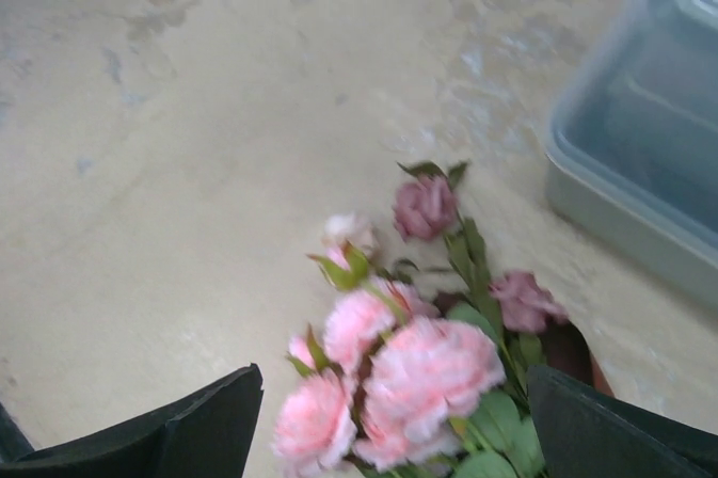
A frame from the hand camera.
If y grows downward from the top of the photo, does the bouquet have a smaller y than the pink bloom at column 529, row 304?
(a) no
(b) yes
a
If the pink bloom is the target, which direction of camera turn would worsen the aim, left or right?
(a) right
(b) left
b
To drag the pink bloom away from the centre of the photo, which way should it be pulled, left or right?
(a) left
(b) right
b
